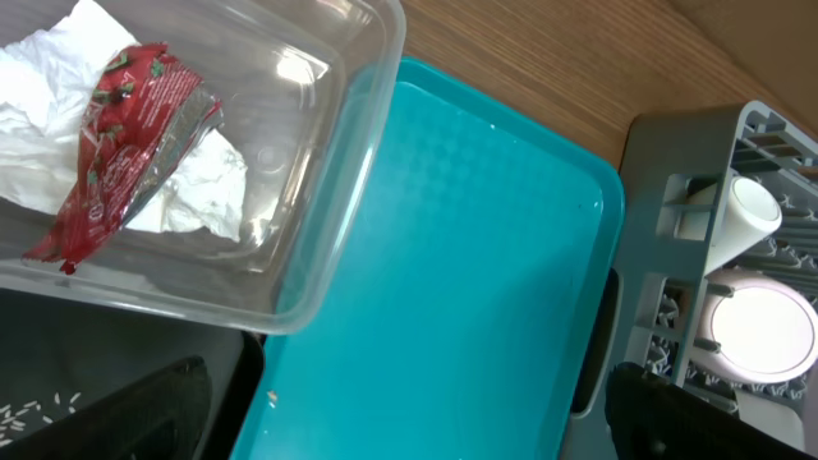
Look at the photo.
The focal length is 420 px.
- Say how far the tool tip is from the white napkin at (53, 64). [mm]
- Around 254 mm, I'd say.
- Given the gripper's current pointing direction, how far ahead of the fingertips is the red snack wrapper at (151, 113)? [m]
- The red snack wrapper at (151, 113): 0.146 m.
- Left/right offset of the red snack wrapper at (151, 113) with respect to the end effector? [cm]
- 13.3 cm to the left to line up with the red snack wrapper at (151, 113).
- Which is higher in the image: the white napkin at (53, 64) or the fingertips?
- In the image, the white napkin at (53, 64) appears higher than the fingertips.
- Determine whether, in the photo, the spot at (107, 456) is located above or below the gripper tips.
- The spot at (107, 456) appears below the gripper tips in the photo.
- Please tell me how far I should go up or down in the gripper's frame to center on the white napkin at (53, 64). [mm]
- The up/down offset of the white napkin at (53, 64) from the tool axis, in the gripper's own frame, is 56 mm up.
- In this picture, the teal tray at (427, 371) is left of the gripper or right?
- right
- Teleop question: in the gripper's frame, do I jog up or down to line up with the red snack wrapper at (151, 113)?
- To aim directly at the red snack wrapper at (151, 113), the end effector must shift, in its own frame, up.
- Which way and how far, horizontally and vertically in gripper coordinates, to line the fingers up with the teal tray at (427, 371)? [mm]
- To line the gripper up with the teal tray at (427, 371) in its own frame, it should move 14 mm to the right and 193 mm down.
